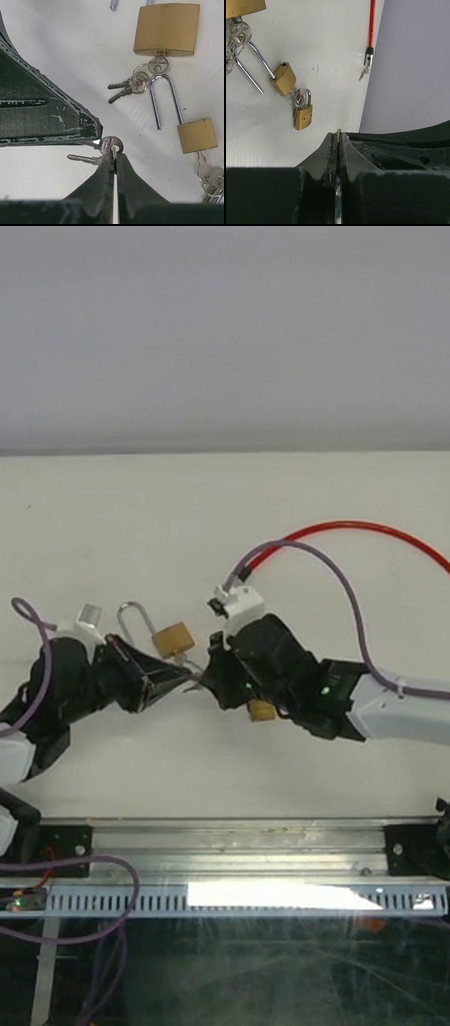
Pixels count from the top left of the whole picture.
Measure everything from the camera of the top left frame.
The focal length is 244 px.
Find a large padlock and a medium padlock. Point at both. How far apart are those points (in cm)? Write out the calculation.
Large padlock: at (166, 29), depth ≈ 22.1 cm
Medium padlock: at (197, 135), depth ≈ 20.9 cm
Difference in the image plane ≈ 10.0 cm
Depth difference = 22.1 - 20.9 = 1.2 cm
Total distance = sqrt(difference in the image plane^2 + depth difference^2) = sqrt(10.0^2 + 1.2^2) = 10.1 cm
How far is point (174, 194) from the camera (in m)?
0.223
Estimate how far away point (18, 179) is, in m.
0.280
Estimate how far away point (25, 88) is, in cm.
13.9
